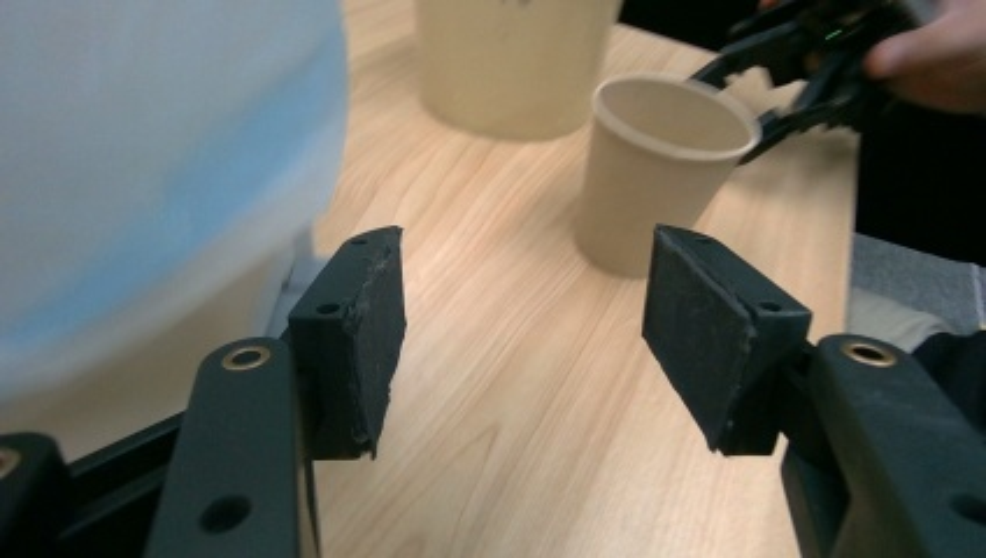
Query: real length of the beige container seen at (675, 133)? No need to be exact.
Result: 4 in
